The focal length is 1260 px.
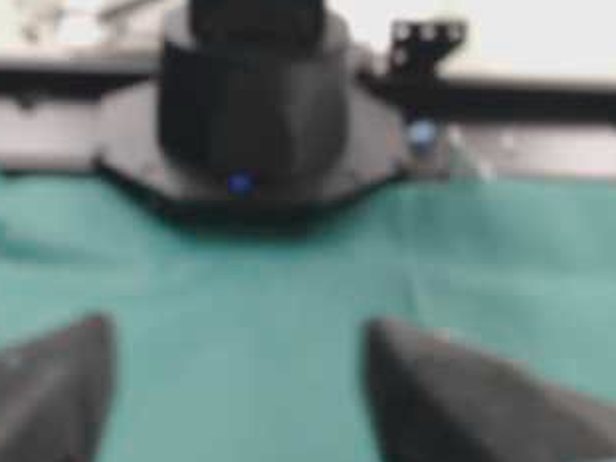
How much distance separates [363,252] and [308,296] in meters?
0.064

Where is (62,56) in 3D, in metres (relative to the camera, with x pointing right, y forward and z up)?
(-0.186, 0.951, 0.132)

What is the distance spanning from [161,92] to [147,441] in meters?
0.279

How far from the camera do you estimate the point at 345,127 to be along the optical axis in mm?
806

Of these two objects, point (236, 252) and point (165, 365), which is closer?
point (165, 365)

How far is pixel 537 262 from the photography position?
757 millimetres

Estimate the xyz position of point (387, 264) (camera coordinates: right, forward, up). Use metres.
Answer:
(0.046, 0.738, -0.020)

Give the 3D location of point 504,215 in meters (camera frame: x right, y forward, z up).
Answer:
(0.122, 0.799, 0.010)

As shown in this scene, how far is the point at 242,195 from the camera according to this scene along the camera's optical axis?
757 millimetres

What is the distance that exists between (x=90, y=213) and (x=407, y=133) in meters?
0.233

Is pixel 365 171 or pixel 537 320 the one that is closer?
pixel 537 320

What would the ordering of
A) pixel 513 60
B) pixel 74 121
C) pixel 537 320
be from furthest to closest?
pixel 513 60 → pixel 74 121 → pixel 537 320

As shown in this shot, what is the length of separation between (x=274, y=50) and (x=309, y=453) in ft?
0.896

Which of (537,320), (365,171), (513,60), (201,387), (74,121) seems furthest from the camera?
(513,60)

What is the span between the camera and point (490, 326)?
68.7 cm

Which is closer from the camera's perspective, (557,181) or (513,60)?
(557,181)

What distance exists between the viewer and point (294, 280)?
2.339 ft

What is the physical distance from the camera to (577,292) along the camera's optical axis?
727 millimetres

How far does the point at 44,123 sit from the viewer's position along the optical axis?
2.932 feet

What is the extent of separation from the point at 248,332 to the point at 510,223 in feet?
0.696

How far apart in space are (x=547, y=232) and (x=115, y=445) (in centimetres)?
33.6

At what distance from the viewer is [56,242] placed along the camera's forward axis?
71.6 cm

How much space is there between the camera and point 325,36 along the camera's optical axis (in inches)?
30.24
